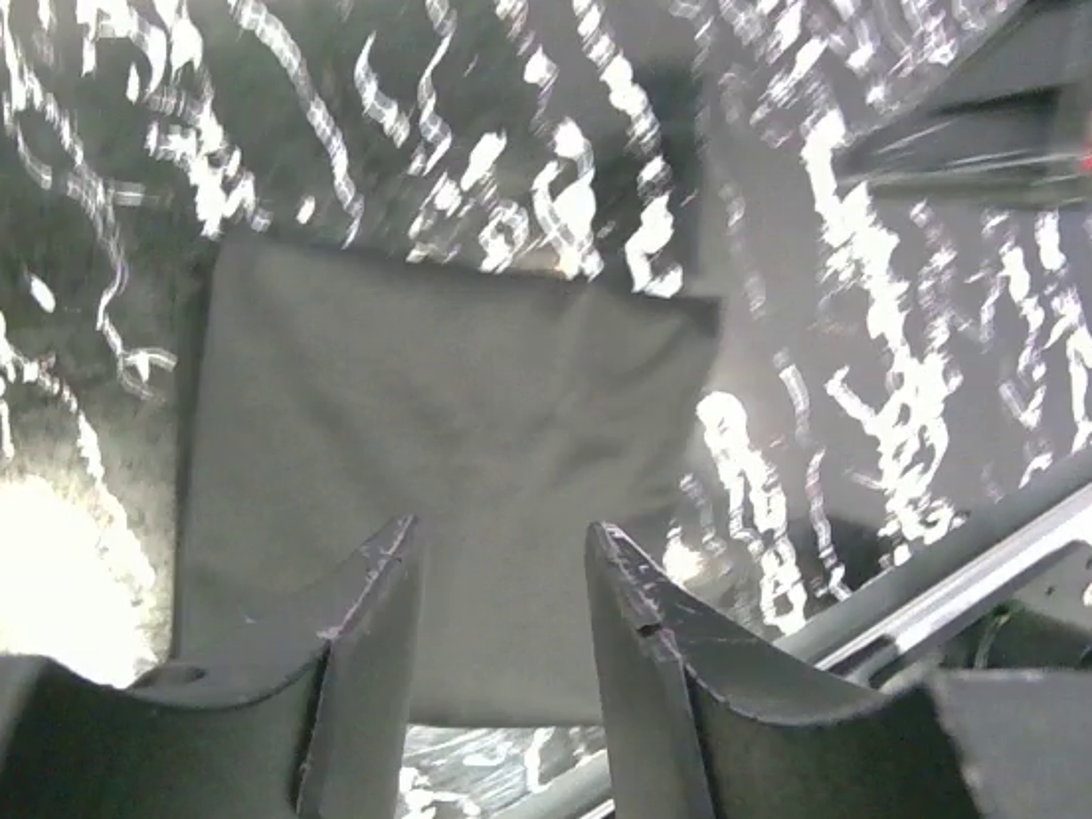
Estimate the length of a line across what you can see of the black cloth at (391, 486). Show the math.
Actual size ≈ 22.3 cm
Endpoints: (191, 457), (665, 526)
Apparent size = √((665 - 191)² + (526 - 457)²) = 479 px
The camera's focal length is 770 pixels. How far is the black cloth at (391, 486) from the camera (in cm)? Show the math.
Distance from the camera = focal length · actual size / apparent size = 770 · 22.3 / 479 = 35.8 cm
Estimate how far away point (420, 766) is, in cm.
35.2
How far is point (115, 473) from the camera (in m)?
0.295
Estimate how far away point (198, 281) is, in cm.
30.0
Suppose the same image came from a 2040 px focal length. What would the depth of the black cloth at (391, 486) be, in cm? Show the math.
Distance from the camera = focal length · actual size / apparent size = 2040 · 22.3 / 479 = 95.0 cm
